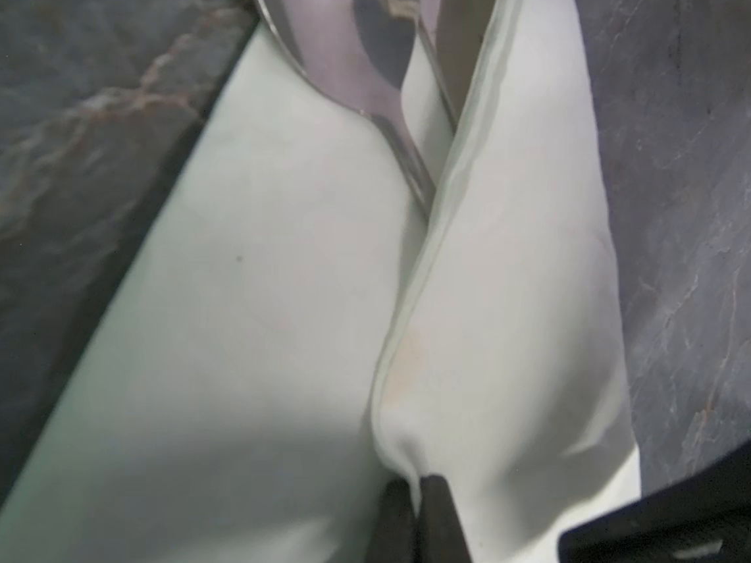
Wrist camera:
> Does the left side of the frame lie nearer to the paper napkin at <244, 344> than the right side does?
yes
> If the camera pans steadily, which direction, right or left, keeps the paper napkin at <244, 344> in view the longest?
left
